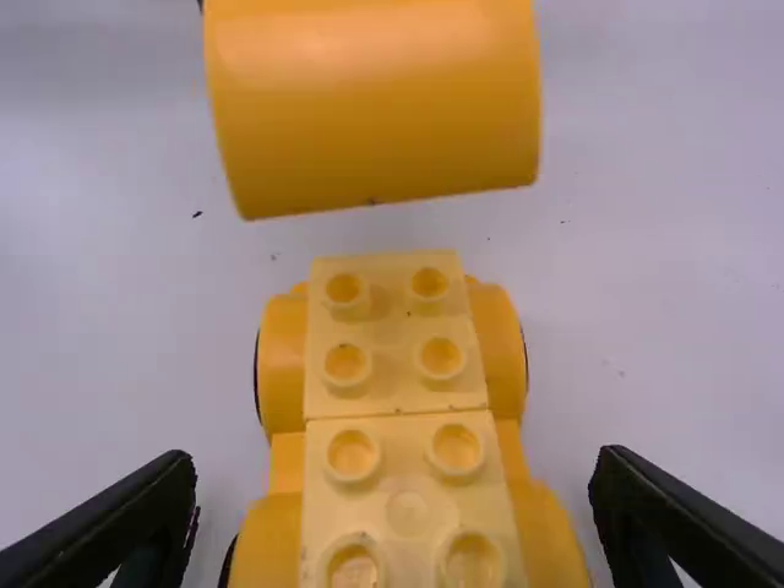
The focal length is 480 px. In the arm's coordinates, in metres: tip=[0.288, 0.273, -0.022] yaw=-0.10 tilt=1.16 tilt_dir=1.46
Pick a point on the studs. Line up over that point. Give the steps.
Studs: at (347, 363)
Going straight down, the gripper lands at: (397, 475)
Gap right in the image ≈ -0.009 m
Gap up in the image ≈ 0.012 m
Image right, in the arm's axes = (cos(yaw), sin(yaw)) = (cos(-0.10), sin(-0.10)) = (0.995, -0.100)
Image up, in the arm's axes = (-sin(yaw), cos(yaw)) = (0.100, 0.995)
Move = gap right × image right + gap up × image up = -0.009 × (0.995, -0.100) + 0.012 × (0.100, 0.995) = (-0.008, 0.013) m
Goal = tip + move = (0.288, 0.273) + (-0.008, 0.013) = (0.280, 0.286) m
Length of the move = √((-0.008)² + 0.013²) = 0.015 m
Already lined up (within 0.02 m)? 0.015 < 0.02, so yes
